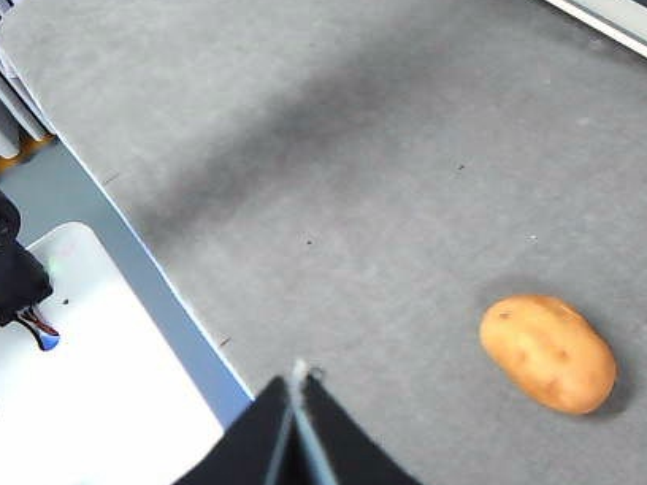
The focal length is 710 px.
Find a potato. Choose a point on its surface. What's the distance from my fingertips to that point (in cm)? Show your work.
Where the fingertips would meet: at (295, 392), depth ≈ 13.4 cm
Potato: at (535, 336), depth ≈ 46.0 cm
Forward = object depth - fingertip depth = 46.0 - 13.4 = 32.6 cm
Right of the fingertips ≈ 15.3 cm
Down from the fingertips ≈ 2.7 cm
Distance = √(forward² + right² + down²) = √(32.6² + 15.3² + 2.7²) = 36.1 cm
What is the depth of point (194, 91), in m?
0.723
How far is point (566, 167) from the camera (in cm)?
58.1
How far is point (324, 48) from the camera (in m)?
0.711
